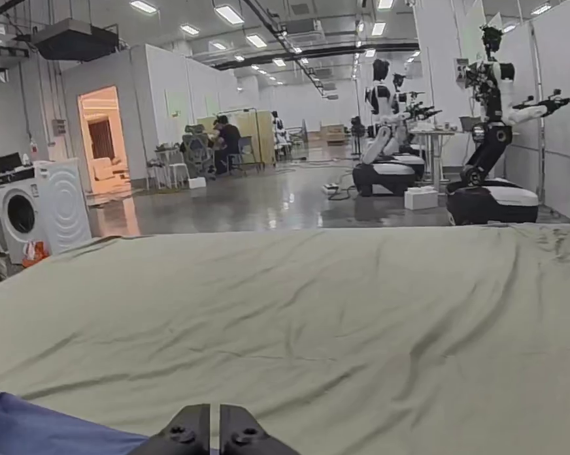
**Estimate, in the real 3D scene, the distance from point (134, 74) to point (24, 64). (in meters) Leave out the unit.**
2.63

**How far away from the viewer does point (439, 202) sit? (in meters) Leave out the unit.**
3.71

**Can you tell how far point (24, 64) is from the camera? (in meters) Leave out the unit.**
6.30

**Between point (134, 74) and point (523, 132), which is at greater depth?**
point (134, 74)

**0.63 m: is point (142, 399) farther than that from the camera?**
Nope.

